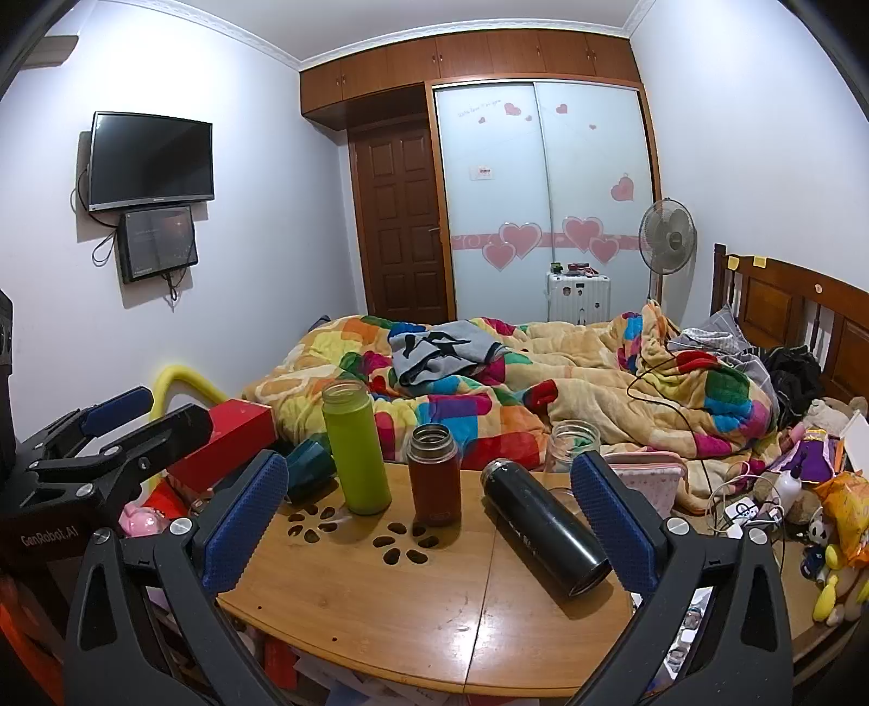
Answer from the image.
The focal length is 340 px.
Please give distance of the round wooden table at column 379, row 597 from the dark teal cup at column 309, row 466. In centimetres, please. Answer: 22.0 centimetres.
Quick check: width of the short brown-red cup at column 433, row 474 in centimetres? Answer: 5.8 centimetres.
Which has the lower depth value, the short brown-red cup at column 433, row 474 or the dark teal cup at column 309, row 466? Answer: The short brown-red cup.
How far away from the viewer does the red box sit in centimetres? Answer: 62.7 centimetres.
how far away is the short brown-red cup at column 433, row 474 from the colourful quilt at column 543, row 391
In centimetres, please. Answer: 48.8 centimetres.
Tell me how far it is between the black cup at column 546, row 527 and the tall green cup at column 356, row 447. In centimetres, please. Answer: 23.6 centimetres.
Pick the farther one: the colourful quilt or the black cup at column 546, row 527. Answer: The colourful quilt.
